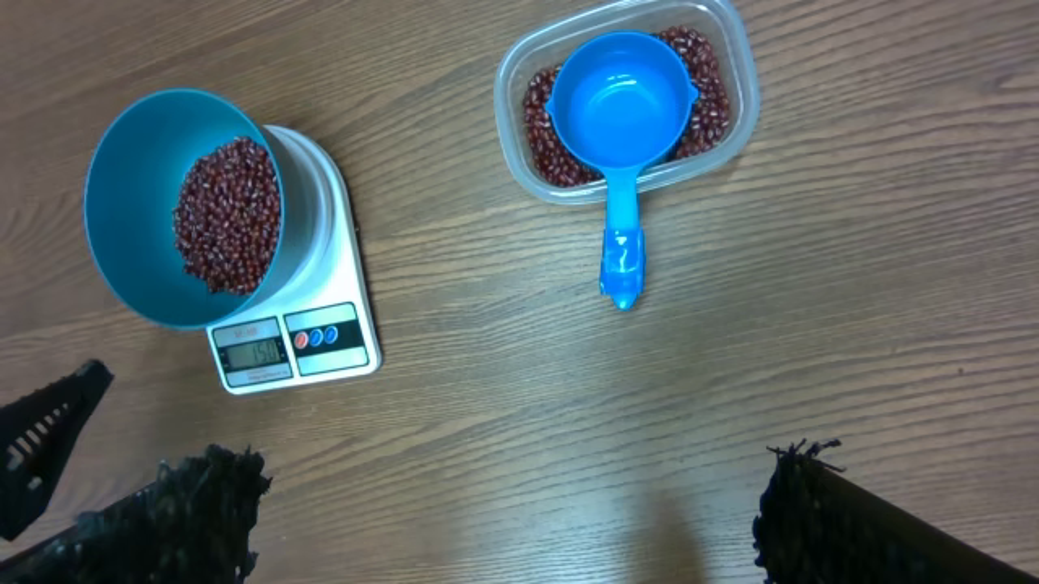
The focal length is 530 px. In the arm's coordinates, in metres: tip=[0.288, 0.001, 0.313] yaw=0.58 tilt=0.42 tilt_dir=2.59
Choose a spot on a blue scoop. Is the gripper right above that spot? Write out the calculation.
Blue scoop: at (625, 94)
Going straight down, the gripper lands at: (594, 315)
Error right in the picture ≈ 0.020 m
Error up in the picture ≈ 0.159 m
Picture right, in the arm's axes = (cos(yaw), sin(yaw)) = (cos(0.58), sin(0.58)) = (0.836, 0.548)
Picture up, in the arm's axes = (-sin(yaw), cos(yaw)) = (-0.548, 0.836)
Move = error right × picture right + error up × picture up = 0.020 × (0.836, 0.548) + 0.159 × (-0.548, 0.836) = (-0.070, 0.144) m
New position = tip + move = (0.288, 0.001) + (-0.070, 0.144) = (0.218, 0.145) m
Length of the move = √((-0.070)² + 0.144²) = 0.160 m
Lined up (within 0.02 m)? 0.160 ≥ 0.02, so no
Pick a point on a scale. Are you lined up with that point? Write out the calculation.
Scale: at (297, 341)
Going straight down, the gripper lands at: (594, 315)
Error right in the picture ≈ -0.247 m
Error up in the picture ≈ -0.028 m
Picture right, in the arm's axes = (cos(yaw), sin(yaw)) = (cos(0.58), sin(0.58)) = (0.836, 0.548)
Picture up, in the arm's axes = (-sin(yaw), cos(yaw)) = (-0.548, 0.836)
Move = error right × picture right + error up × picture up = -0.247 × (0.836, 0.548) + (-0.028) × (-0.548, 0.836) = (-0.191, -0.159) m
New position = tip + move = (0.288, 0.001) + (-0.191, -0.159) = (0.097, -0.158) m
Length of the move = √((-0.191)² + (-0.159)²) = 0.249 m
Lined up (within 0.02 m)? 0.249 ≥ 0.02, so no
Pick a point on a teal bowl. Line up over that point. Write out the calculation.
Teal bowl: at (182, 122)
Going straight down, the gripper lands at: (594, 315)
Error right in the picture ≈ -0.307 m
Error up in the picture ≈ 0.144 m
Picture right, in the arm's axes = (cos(yaw), sin(yaw)) = (cos(0.58), sin(0.58)) = (0.836, 0.548)
Picture up, in the arm's axes = (-sin(yaw), cos(yaw)) = (-0.548, 0.836)
Move = error right × picture right + error up × picture up = -0.307 × (0.836, 0.548) + 0.144 × (-0.548, 0.836) = (-0.336, -0.048) m
New position = tip + move = (0.288, 0.001) + (-0.336, -0.048) = (-0.048, -0.047) m
Length of the move = √((-0.336)² + (-0.048)²) = 0.339 m
Already lined up (within 0.02 m)? 0.339 ≥ 0.02, so no
